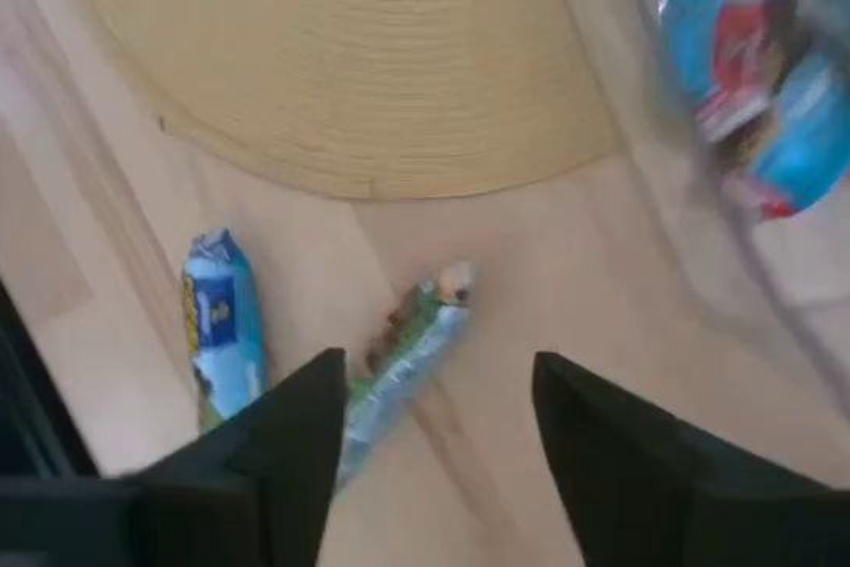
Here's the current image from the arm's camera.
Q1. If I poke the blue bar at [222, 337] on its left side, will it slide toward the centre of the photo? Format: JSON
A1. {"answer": "yes"}

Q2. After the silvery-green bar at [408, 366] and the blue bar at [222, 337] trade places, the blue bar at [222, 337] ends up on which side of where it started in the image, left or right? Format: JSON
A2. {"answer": "right"}

